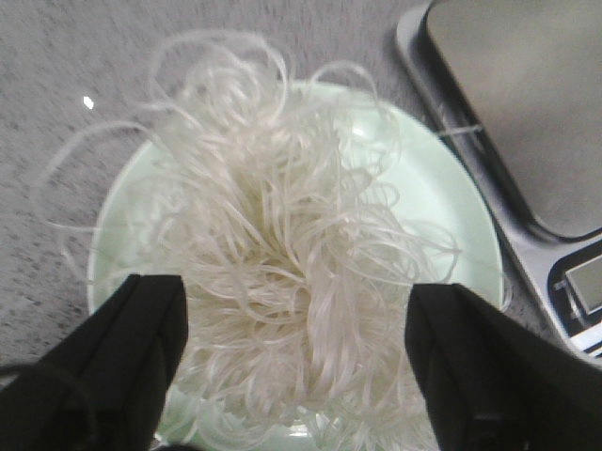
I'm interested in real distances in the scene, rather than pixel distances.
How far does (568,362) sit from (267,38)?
0.759 ft

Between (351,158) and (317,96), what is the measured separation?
0.115 ft

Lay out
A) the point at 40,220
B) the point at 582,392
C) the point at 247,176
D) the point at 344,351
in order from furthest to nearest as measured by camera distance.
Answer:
the point at 40,220 → the point at 247,176 → the point at 344,351 → the point at 582,392

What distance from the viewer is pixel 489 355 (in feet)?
0.27

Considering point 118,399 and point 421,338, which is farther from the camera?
point 421,338

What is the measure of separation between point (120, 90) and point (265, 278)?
0.14 m

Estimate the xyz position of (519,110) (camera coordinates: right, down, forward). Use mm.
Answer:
(104, -45, 223)

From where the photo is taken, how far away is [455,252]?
21.8cm

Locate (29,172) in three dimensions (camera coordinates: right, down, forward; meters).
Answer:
(-0.132, -0.016, 0.225)

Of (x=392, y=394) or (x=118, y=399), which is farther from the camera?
(x=392, y=394)

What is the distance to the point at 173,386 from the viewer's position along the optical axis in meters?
0.18

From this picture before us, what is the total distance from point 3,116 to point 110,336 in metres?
0.20

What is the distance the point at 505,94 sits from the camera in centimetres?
22.5

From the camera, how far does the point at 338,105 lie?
232 millimetres

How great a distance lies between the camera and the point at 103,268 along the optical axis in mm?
201

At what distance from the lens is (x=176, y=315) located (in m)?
0.10

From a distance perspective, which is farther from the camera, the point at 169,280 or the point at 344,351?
the point at 344,351

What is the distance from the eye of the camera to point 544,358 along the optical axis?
0.07 metres

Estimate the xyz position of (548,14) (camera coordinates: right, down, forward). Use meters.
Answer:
(0.129, -0.100, 0.243)

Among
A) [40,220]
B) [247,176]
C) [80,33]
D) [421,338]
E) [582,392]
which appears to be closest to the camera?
[582,392]

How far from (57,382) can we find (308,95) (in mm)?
181

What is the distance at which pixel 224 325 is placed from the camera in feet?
0.54

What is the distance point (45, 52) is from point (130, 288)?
20.2 cm
